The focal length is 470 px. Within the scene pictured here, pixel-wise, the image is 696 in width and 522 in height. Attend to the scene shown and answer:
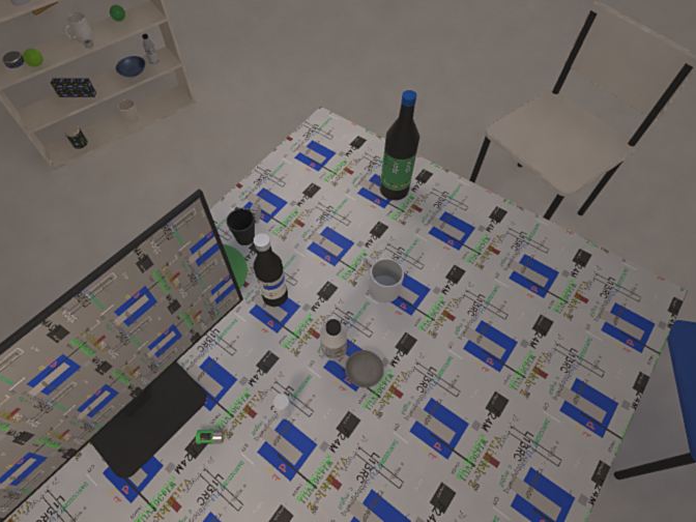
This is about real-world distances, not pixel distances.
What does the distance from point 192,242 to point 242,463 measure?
449 millimetres

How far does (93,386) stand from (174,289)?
8.09 inches

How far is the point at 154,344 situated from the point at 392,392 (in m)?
0.474

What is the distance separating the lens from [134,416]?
3.025 feet

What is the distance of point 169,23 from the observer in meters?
2.296

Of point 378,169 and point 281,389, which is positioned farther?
point 378,169

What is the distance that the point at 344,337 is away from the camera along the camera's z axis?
0.936 m

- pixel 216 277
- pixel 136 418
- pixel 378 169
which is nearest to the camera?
pixel 216 277

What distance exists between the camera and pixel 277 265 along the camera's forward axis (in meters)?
0.944

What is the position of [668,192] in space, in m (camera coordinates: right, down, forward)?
(1.551, -0.335, 2.442)

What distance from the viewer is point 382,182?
1200 mm

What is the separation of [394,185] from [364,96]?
5.805 feet

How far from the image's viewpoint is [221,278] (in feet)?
2.847

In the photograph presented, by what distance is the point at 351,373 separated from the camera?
3.237 feet

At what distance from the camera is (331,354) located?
97.4 cm

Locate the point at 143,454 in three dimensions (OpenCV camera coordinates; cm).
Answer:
(-39.6, 37.3, 88.7)

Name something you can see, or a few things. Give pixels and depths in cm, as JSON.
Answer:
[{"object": "battery", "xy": [209, 436], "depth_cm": 89.4}, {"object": "bottle", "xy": [269, 272], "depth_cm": 94.0}, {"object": "mug", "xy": [384, 276], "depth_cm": 110.9}]

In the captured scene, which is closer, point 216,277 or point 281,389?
point 216,277
